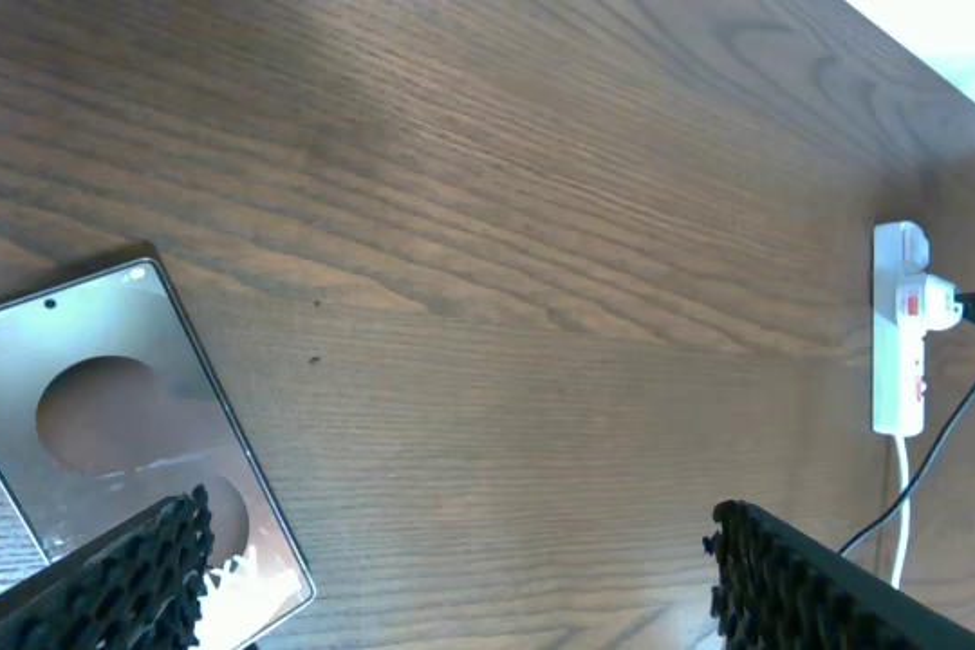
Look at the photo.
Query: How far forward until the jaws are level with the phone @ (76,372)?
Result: 11.4 cm.
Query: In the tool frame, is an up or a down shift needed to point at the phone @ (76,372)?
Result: Down.
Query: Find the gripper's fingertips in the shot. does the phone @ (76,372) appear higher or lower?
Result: Higher.
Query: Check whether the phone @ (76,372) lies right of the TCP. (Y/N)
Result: N.
